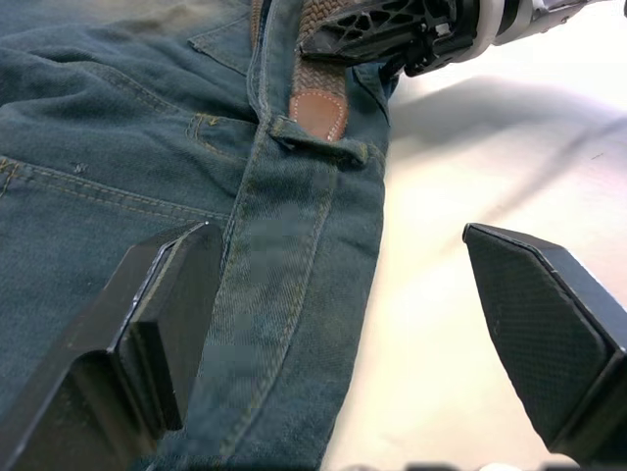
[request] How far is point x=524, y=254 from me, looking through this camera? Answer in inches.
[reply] Measured from the camera, point x=524, y=254 is 3.0 in away.
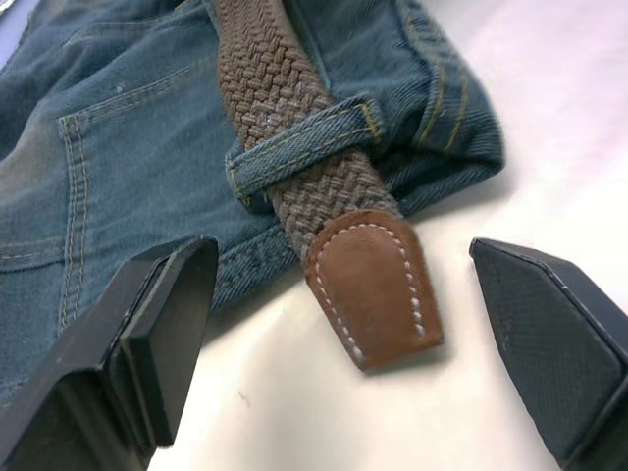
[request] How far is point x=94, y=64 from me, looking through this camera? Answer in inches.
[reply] Measured from the camera, point x=94, y=64 is 8.5 in away.
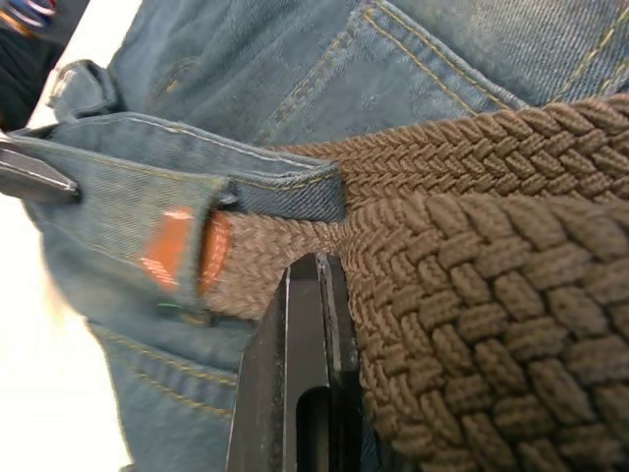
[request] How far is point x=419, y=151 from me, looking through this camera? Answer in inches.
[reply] Measured from the camera, point x=419, y=151 is 3.7 in away.
